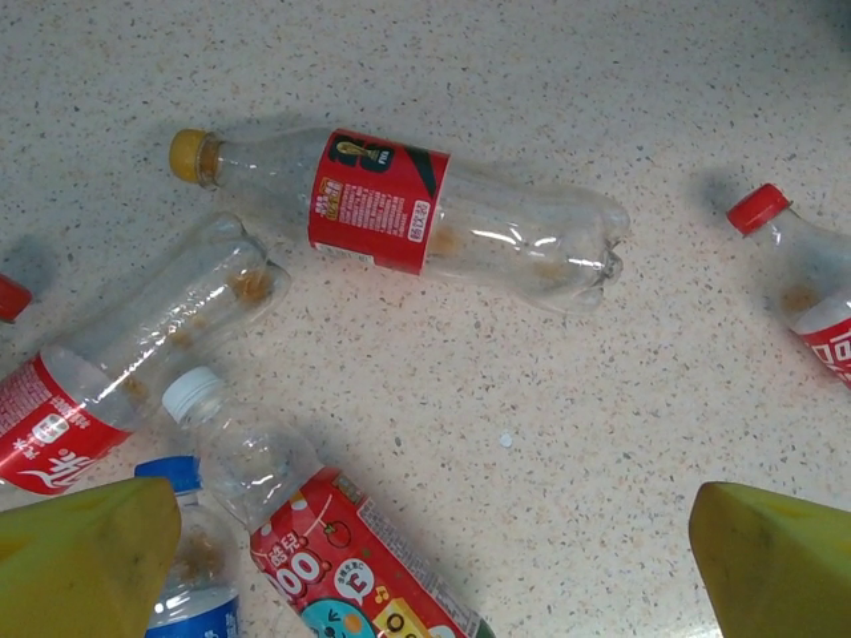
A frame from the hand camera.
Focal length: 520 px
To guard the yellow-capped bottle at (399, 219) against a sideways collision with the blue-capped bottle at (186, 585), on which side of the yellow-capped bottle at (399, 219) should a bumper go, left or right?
Left.
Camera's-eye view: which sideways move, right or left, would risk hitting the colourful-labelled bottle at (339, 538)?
Left.
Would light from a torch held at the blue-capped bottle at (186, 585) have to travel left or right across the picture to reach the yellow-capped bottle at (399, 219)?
Right.
